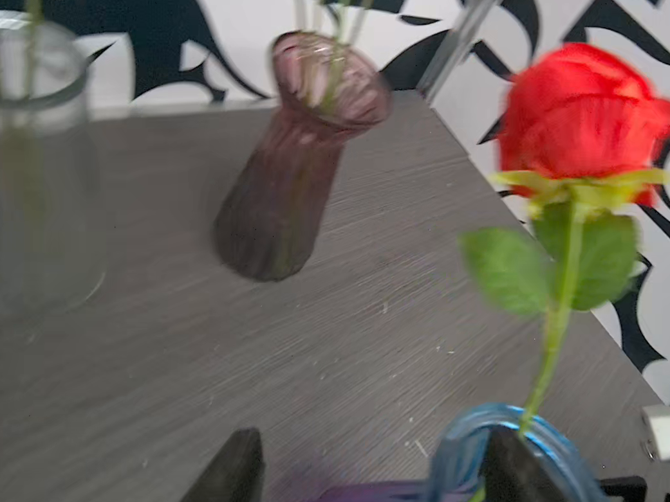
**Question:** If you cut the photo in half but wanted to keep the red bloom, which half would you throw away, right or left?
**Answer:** left

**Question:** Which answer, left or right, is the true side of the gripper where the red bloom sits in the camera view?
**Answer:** right

